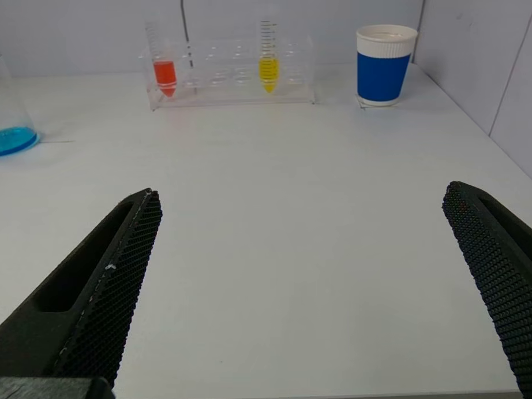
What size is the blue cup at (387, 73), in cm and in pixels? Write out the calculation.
Real span ≈ 10.7 cm
Edge pixels: (387, 25), (387, 105)
Apparent span = 105 - 25 = 80 px
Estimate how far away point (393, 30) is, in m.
0.503
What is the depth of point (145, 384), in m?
0.219
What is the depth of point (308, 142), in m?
0.444
